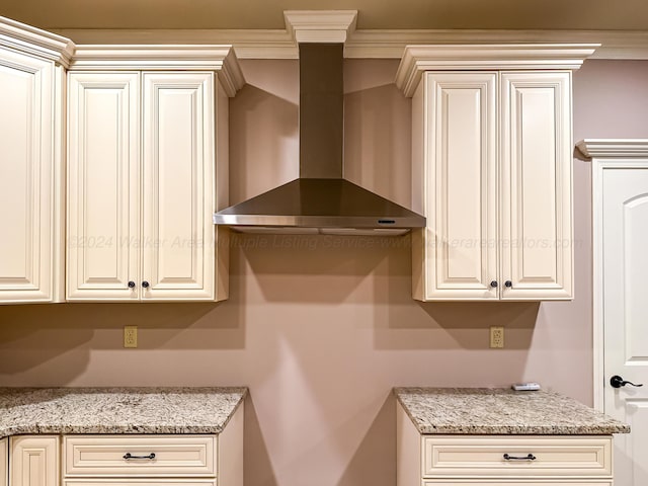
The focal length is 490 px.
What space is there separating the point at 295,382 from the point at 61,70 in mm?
1825

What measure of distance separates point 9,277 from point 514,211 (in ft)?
7.19

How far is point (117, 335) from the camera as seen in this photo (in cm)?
252

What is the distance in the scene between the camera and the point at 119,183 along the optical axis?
2.20 m

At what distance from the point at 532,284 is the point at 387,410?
0.97 metres

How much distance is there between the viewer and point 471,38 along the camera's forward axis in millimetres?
2559

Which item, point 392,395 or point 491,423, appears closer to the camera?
point 491,423

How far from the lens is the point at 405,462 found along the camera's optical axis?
2.28 m

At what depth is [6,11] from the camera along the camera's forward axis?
237 centimetres

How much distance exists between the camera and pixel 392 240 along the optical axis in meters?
2.56

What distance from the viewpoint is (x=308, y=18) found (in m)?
2.37

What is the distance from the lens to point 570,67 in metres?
2.21

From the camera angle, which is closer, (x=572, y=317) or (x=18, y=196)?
(x=18, y=196)

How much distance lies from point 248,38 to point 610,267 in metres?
2.22

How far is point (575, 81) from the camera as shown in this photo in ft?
8.52

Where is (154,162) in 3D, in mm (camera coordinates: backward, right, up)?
(-2201, -759, 360)

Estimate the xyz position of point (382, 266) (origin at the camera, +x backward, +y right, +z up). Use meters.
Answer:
(-2.55, 0.30, -0.12)

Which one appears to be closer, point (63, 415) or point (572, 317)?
point (63, 415)

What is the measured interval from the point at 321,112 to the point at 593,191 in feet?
4.81

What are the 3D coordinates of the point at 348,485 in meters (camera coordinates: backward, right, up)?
(-2.52, 0.13, -1.24)

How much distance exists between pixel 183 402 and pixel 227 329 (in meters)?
0.44
